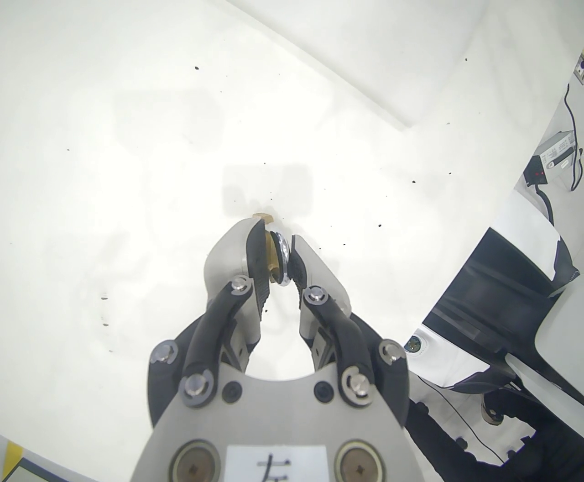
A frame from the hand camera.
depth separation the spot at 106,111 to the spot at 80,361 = 38 mm.
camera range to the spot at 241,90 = 148 mm.
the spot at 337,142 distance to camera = 164 mm.
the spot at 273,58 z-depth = 146 mm.
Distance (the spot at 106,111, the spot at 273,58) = 121 mm.
